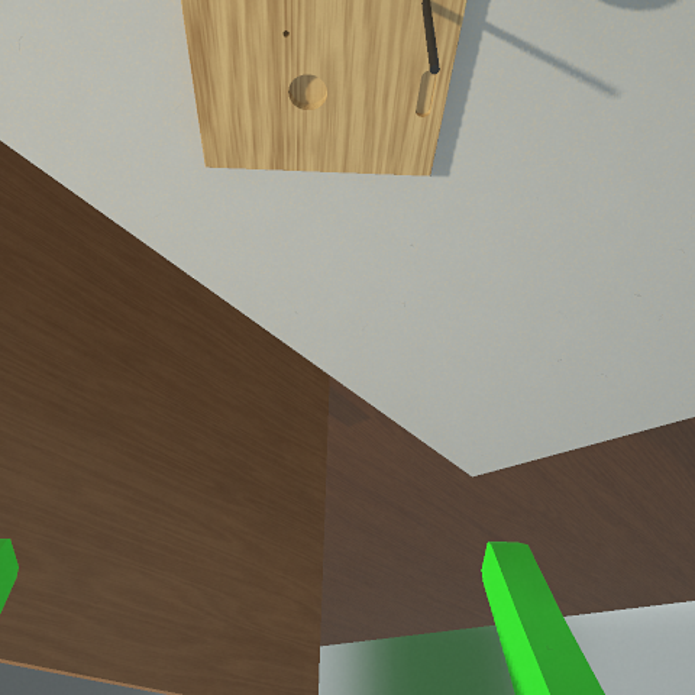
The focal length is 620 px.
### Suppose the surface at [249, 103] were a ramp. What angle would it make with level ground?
0 deg.

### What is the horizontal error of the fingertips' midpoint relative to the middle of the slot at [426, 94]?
133 mm.

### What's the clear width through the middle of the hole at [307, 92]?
25 mm.

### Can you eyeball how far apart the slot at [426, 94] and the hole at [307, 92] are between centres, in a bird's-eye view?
75 mm.

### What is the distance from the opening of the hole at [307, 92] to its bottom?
7 mm.

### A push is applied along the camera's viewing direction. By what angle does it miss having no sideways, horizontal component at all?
53 deg.

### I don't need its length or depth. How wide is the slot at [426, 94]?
10 mm.

